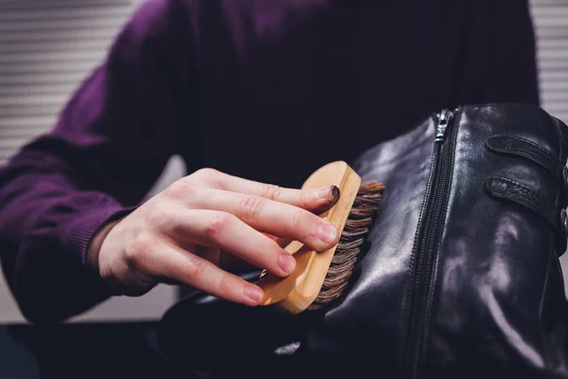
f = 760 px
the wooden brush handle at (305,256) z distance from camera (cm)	49.9
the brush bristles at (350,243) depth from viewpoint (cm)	53.0
